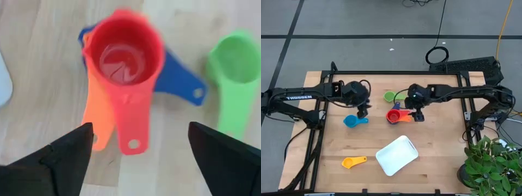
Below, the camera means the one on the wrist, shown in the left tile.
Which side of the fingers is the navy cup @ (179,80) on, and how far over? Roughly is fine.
Right 2 in
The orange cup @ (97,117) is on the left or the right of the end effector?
Left
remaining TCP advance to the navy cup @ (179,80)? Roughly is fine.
4 in
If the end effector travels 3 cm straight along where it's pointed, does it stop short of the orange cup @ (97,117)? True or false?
True
